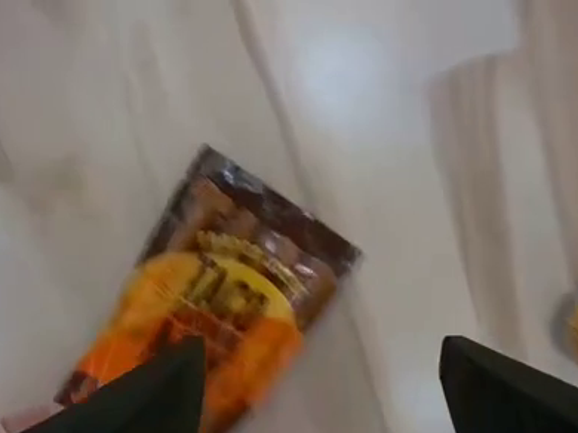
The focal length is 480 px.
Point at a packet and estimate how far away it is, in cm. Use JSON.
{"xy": [242, 267], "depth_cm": 20.1}
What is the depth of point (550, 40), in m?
0.191
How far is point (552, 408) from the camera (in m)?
0.070
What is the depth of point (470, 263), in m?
0.211
